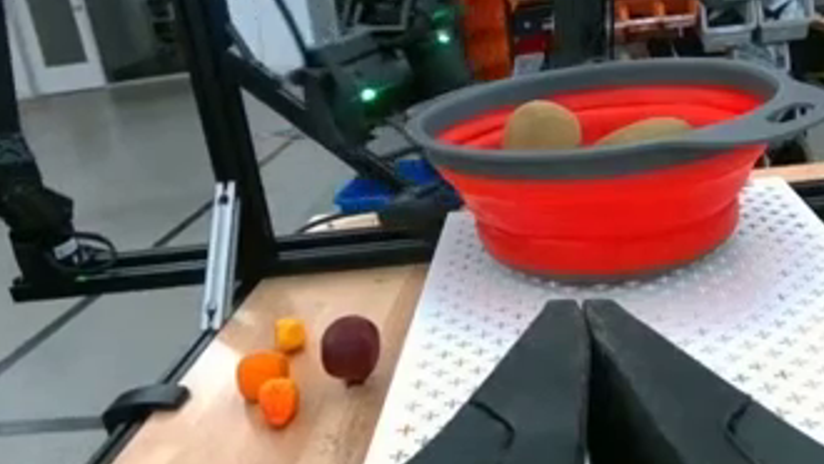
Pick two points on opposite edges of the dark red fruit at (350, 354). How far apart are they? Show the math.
Actual size: about 5.0 cm
Opposite edges: (350, 315), (350, 382)
Apparent size = 382 - 315 = 67 px
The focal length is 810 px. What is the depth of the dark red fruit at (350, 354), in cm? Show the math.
Depth = focal length * actual size / apparent size = 810 * 5.0 / 67 = 60.4 cm
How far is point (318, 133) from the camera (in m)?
0.795
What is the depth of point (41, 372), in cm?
279.4
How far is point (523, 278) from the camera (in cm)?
41.0
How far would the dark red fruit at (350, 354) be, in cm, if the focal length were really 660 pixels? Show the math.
Depth = focal length * actual size / apparent size = 660 * 5.0 / 67 = 49.3 cm
